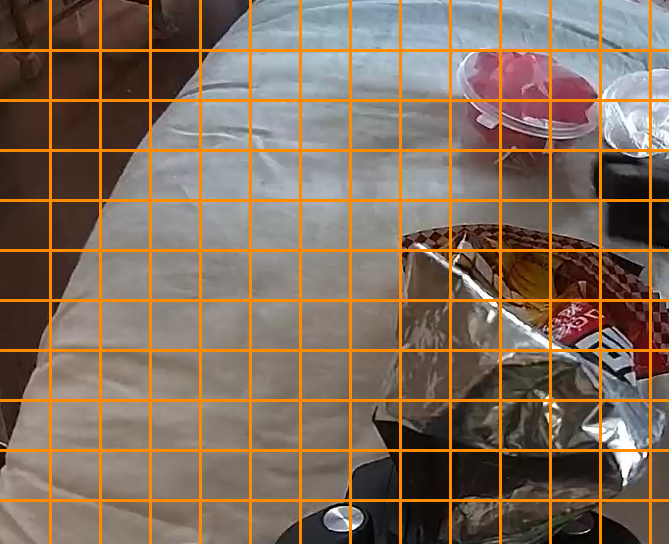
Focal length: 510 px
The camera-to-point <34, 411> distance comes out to 13.6 cm.
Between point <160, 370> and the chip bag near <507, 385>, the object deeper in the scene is point <160, 370>.
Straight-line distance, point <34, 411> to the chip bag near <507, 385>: 14.1 cm.
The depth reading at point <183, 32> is 123.7 cm.
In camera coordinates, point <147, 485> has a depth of 12.2 cm.
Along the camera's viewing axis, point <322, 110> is 20.2 cm out.
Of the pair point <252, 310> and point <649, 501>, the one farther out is point <252, 310>.
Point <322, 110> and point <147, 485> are 15.2 cm apart.
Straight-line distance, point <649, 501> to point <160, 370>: 14.5 cm.
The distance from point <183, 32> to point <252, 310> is 133.1 cm.
